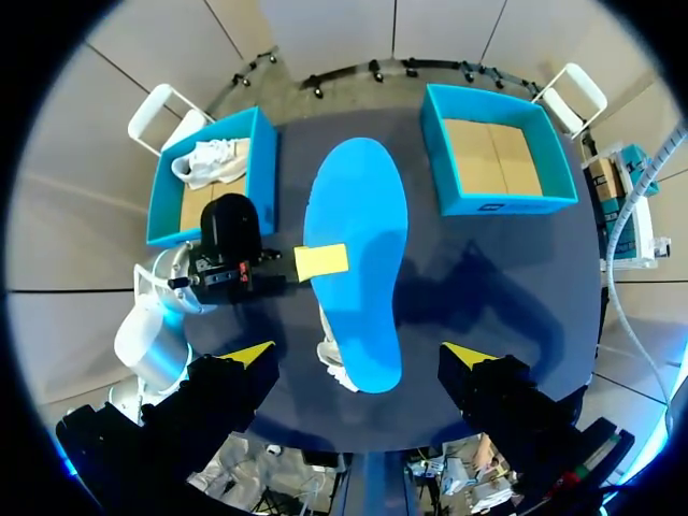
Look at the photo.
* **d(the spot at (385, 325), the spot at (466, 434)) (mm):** 609
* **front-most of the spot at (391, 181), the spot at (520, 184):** spot at (391, 181)
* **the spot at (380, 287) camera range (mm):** 184
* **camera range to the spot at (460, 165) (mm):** 505
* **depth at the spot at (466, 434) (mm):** 475
